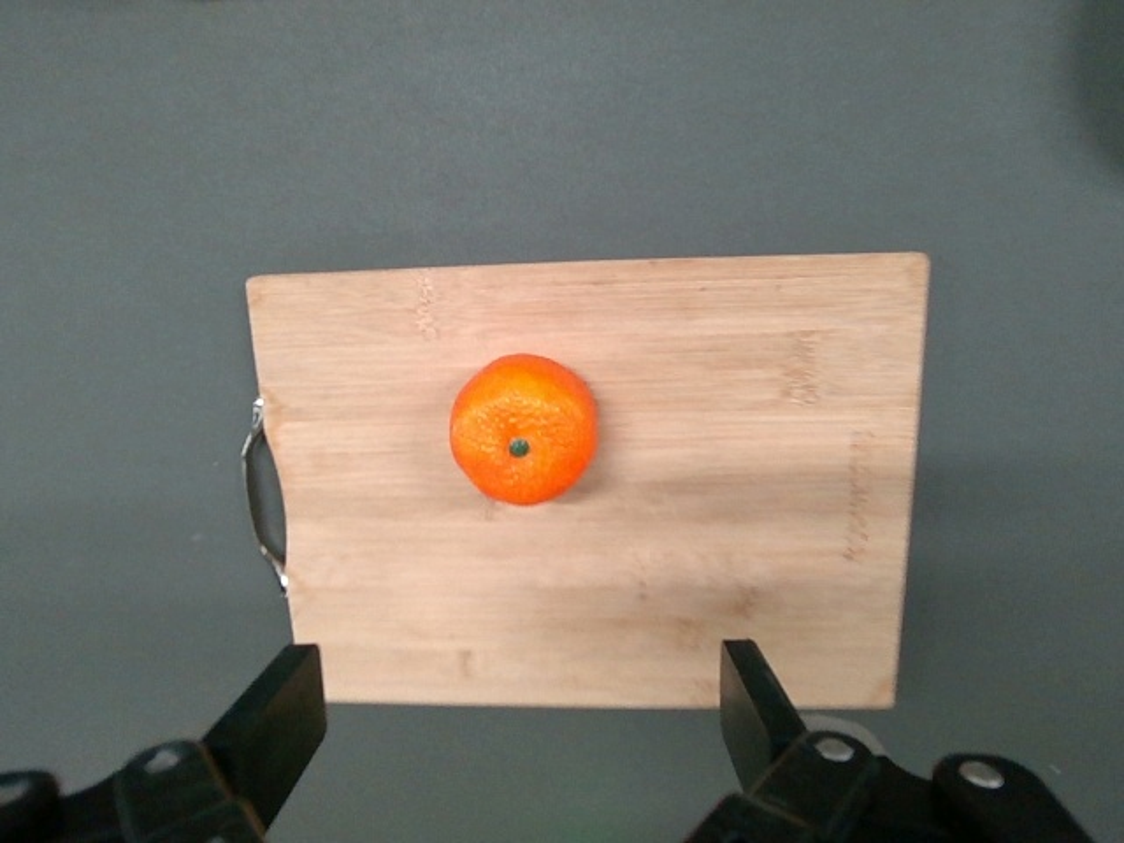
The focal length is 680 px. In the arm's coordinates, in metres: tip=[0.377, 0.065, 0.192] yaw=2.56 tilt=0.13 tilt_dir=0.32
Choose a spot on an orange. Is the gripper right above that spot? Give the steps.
Orange: pixel (524, 413)
Going straight down, the gripper lands at: (576, 480)
Gap right in the image ≈ -0.017 m
Gap up in the image ≈ 0.045 m
Image right, in the arm's axes = (cos(yaw), sin(yaw)) = (cos(2.56), sin(2.56)) = (-0.836, 0.549)
Image up, in the arm's axes = (-sin(yaw), cos(yaw)) = (-0.549, -0.836)
Move = gap right × image right + gap up × image up = -0.017 × (-0.836, 0.549) + 0.045 × (-0.549, -0.836) = (-0.010, -0.047) m
Goal = tip + move = (0.377, 0.065) + (-0.010, -0.047) = (0.367, 0.018) m
Length of the move = √((-0.010)² + (-0.047)²) = 0.048 m
Lined up (within 0.02 m)? 0.048 ≥ 0.02, so no
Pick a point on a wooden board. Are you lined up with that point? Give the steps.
Wooden board: pixel (740, 508)
Going straight down, the gripper lands at: (576, 480)
Gap right in the image ≈ 0.083 m
Gap up in the image ≈ -0.015 m
Image right, in the arm's axes = (cos(yaw), sin(yaw)) = (cos(2.56), sin(2.56)) = (-0.836, 0.549)
Image up, in the arm's axes = (-sin(yaw), cos(yaw)) = (-0.549, -0.836)
Move = gap right × image right + gap up × image up = 0.083 × (-0.836, 0.549) + (-0.015) × (-0.549, -0.836) = (-0.061, 0.058) m
Goal = tip + move = (0.377, 0.065) + (-0.061, 0.058) = (0.316, 0.123) m
Length of the move = √((-0.061)² + 0.058²) = 0.084 m
Lined up (within 0.02 m)? 0.084 ≥ 0.02, so no
